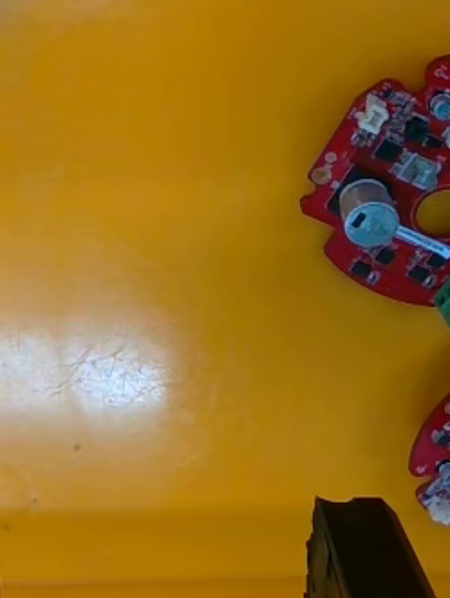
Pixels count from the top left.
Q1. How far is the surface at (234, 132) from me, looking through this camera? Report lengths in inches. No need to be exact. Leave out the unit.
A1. 9

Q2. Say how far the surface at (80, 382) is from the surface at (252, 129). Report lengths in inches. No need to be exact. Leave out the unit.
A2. 4

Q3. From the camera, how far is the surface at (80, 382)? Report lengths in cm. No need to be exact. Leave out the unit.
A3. 26

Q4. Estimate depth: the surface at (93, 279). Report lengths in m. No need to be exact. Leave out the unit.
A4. 0.24

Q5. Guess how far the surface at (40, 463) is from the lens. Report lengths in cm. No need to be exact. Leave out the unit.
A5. 28

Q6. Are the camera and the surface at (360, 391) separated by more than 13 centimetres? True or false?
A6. True.

